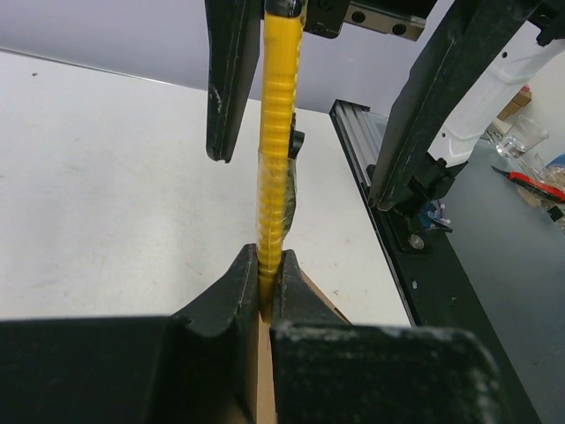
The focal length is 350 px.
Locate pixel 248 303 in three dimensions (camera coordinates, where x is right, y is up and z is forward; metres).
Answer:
(-0.008, -0.022, 0.089)

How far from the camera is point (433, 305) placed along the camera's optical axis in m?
0.521

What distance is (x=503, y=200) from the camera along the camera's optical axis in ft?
2.574

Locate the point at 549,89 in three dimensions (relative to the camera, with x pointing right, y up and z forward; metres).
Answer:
(1.079, 0.506, 1.376)

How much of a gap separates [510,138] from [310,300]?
1.050 meters

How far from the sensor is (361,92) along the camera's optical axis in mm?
789

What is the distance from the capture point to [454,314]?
0.523 meters

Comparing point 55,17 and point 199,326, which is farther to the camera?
point 55,17

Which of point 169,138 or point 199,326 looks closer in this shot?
point 199,326

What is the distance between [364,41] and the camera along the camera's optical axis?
0.694 meters

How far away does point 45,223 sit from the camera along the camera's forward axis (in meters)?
0.399

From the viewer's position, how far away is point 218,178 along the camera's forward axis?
0.533m

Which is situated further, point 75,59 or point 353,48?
point 353,48

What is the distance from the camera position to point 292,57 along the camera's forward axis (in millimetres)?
89

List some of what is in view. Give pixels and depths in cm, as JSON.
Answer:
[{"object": "yellow knife", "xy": [278, 132], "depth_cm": 9.9}]

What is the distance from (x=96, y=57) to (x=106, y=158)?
27.2cm

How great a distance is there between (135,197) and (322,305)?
0.430m

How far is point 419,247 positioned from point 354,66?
0.408 m
